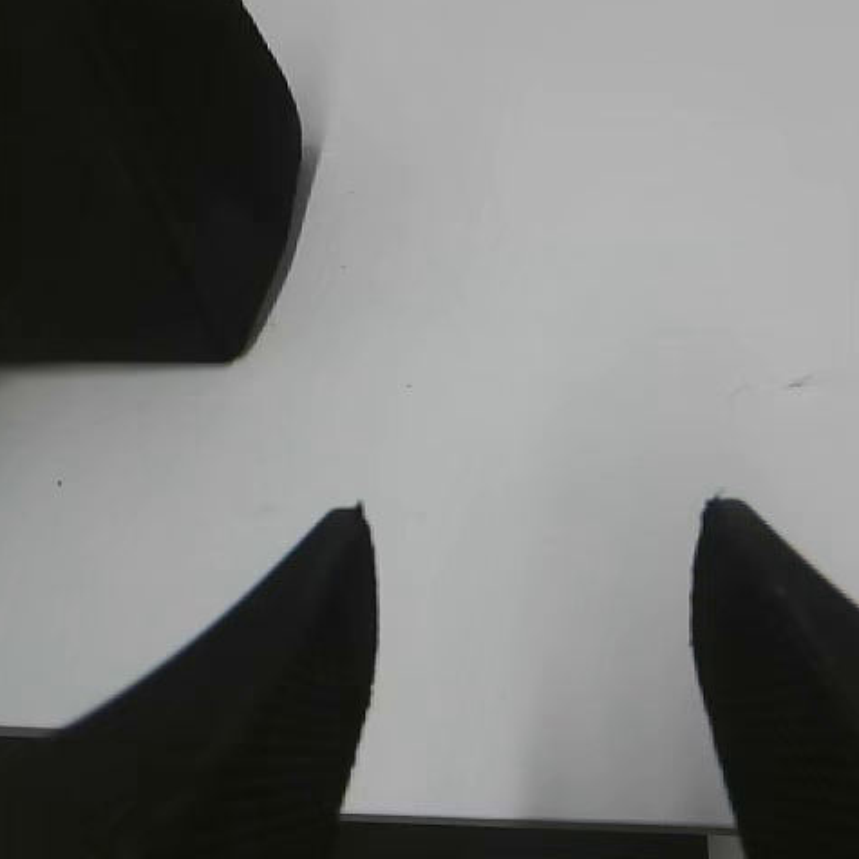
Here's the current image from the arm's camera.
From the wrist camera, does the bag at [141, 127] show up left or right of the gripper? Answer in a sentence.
To center on the bag at [141, 127], the arm must translate left.
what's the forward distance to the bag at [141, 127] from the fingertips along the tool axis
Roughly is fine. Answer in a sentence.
Only counting the approach direction, the bag at [141, 127] is forward of the fingertip plane by 0.25 m.
